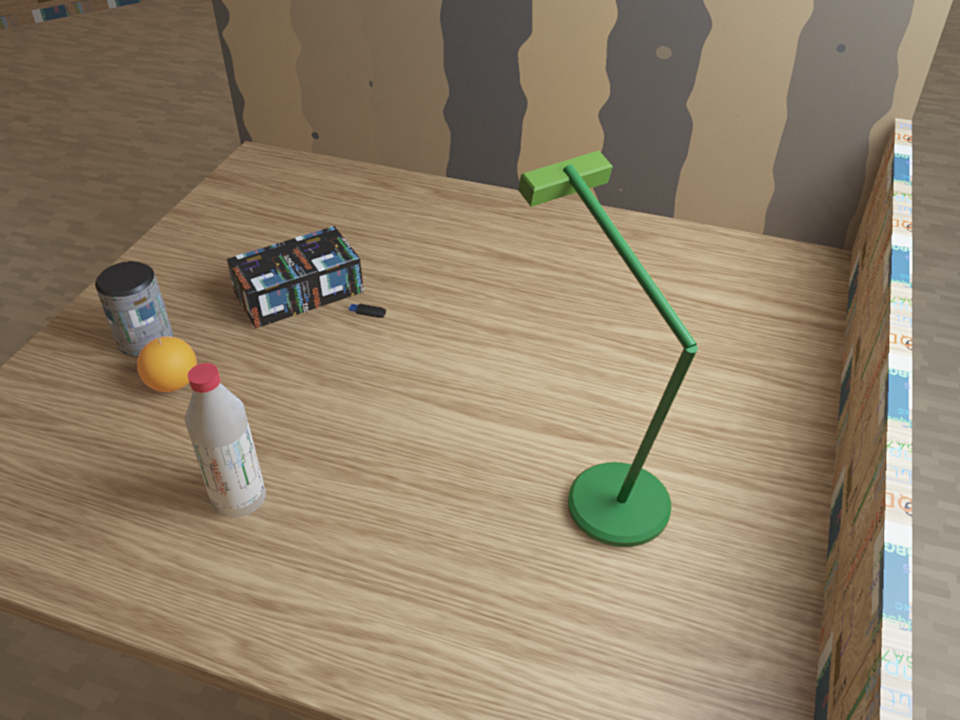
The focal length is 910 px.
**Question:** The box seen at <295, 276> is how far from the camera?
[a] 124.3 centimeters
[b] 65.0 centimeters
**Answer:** [a]

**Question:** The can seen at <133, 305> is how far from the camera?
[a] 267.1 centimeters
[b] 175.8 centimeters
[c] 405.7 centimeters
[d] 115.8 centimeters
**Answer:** [d]

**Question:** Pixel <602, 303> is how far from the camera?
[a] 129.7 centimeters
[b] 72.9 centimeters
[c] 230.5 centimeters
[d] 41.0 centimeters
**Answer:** [a]

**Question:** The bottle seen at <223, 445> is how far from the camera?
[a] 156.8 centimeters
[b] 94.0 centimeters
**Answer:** [b]

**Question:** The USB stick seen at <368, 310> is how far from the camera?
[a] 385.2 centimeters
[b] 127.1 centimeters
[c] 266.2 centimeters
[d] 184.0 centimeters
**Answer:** [b]

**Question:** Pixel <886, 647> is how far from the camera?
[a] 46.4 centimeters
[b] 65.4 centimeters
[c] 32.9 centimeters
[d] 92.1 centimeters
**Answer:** [b]

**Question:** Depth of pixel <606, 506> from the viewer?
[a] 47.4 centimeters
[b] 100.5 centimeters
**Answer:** [b]

